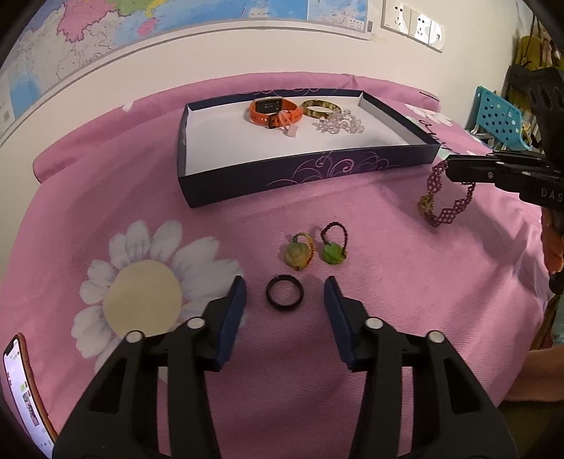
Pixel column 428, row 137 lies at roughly 23 centimetres from the camera.
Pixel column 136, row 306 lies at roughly 11 centimetres from the camera.
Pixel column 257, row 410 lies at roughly 8 centimetres from the camera.
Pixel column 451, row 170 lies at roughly 13 centimetres from the camera.
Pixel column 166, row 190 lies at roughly 18 centimetres from the camera.
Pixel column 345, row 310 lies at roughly 9 centimetres from the camera.
